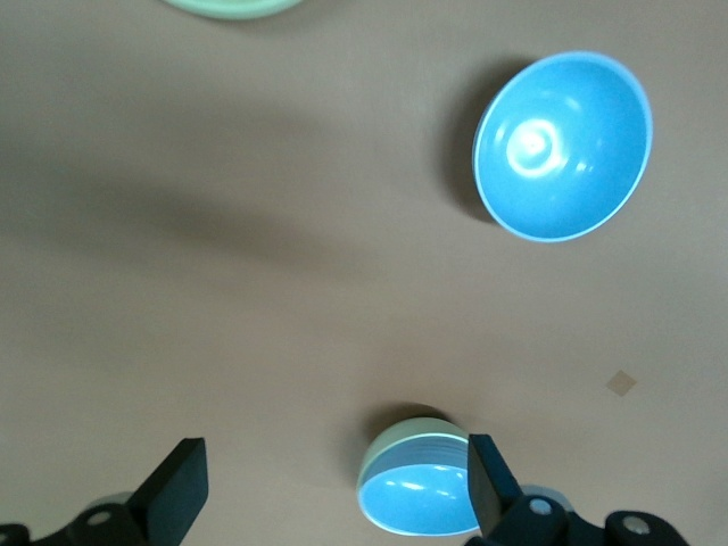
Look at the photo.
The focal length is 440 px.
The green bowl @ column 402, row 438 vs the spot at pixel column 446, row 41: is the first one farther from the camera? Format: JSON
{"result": true}
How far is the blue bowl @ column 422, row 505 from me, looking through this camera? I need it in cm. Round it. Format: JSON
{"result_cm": 46}
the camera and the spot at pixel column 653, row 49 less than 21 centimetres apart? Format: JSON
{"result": false}
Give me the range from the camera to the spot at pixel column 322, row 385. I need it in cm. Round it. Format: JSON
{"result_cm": 44}
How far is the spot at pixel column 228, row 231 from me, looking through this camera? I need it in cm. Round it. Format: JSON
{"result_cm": 38}
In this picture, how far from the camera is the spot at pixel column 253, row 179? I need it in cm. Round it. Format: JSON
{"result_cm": 36}
